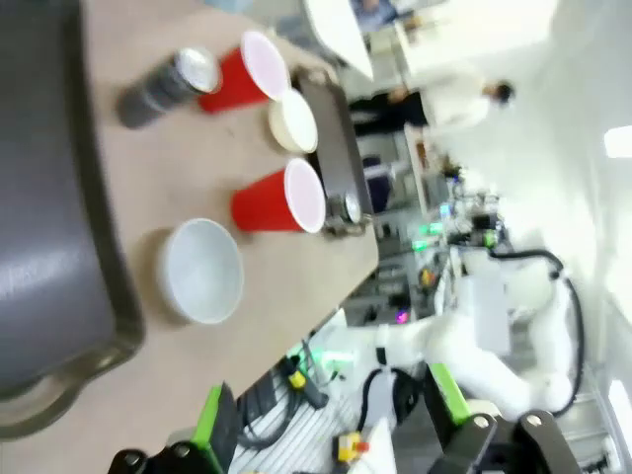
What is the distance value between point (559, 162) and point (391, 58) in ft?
7.483

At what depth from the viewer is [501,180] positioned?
3.799 meters

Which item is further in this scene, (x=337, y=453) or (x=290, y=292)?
(x=337, y=453)

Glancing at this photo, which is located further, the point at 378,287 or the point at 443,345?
the point at 378,287

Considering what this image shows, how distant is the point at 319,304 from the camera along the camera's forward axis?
26.90 inches

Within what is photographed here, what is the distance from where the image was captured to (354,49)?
1292 millimetres

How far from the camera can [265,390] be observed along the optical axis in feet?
2.267

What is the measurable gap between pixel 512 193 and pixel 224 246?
4.147 meters

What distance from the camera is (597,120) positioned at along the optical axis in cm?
245.1

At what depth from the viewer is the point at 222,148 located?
491 millimetres

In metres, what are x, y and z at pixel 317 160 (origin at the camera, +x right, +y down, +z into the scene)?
(0.004, -0.169, 0.727)

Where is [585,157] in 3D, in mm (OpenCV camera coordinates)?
(2785, -879, 2891)

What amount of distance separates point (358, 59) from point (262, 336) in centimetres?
124.0

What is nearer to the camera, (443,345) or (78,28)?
(78,28)

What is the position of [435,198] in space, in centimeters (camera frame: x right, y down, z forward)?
(88.9, -32.2, 253.7)

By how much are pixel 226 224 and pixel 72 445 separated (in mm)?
336

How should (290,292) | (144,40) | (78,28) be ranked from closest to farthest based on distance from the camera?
1. (78,28)
2. (144,40)
3. (290,292)

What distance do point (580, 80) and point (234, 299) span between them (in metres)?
3.802

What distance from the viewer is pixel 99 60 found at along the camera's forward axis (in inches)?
12.05

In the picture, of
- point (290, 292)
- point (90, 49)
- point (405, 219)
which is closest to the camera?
point (90, 49)

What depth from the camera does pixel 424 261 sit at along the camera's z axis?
2470 millimetres

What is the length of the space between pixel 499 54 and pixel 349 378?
387.2 cm

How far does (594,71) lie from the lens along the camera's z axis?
2243 millimetres
